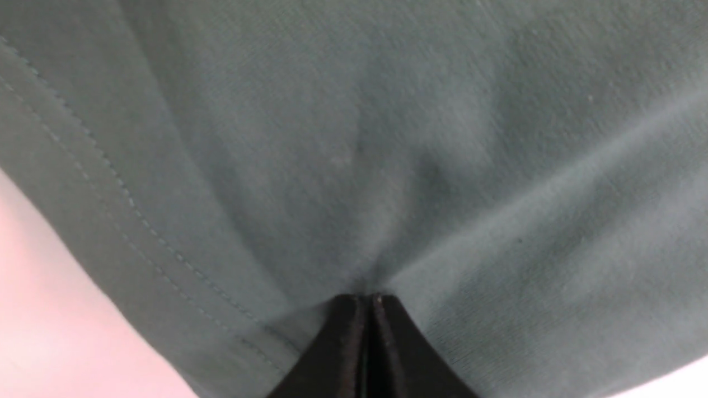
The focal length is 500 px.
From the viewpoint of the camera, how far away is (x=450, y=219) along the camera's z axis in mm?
105

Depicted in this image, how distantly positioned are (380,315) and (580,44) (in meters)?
0.07

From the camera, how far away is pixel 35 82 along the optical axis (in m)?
0.10

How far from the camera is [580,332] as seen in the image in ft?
0.37

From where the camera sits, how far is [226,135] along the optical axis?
100 millimetres

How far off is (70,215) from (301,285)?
0.05 m

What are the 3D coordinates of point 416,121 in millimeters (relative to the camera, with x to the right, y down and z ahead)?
(12, -15, 99)

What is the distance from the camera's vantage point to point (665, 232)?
0.350 feet

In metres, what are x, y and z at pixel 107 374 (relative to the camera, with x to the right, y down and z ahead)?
(-0.059, 0.042, 0.120)

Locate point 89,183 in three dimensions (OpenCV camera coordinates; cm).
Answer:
(-5.4, -0.3, 10.4)

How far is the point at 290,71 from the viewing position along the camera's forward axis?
9.6cm

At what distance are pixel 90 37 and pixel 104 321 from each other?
6.1 cm

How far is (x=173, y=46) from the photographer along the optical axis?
0.312 feet

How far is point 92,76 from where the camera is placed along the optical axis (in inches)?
3.86

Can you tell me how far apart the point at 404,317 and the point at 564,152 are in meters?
0.05

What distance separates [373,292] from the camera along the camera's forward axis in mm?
112

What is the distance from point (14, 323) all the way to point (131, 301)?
28 mm

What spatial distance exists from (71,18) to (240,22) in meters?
0.03
